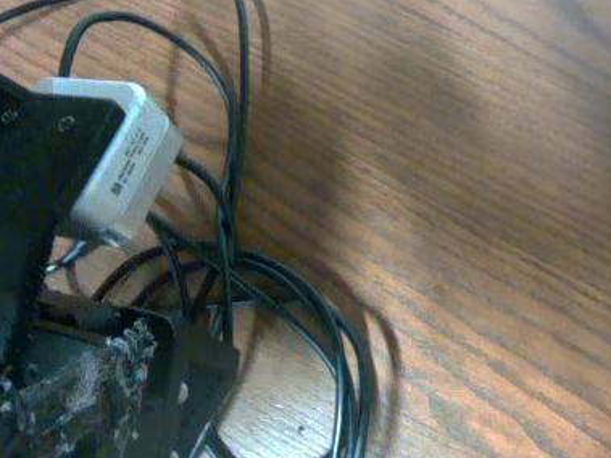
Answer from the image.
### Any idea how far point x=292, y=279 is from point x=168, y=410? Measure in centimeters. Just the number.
10.8

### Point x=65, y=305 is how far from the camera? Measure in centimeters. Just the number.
16.0

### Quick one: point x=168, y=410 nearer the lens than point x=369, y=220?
Yep

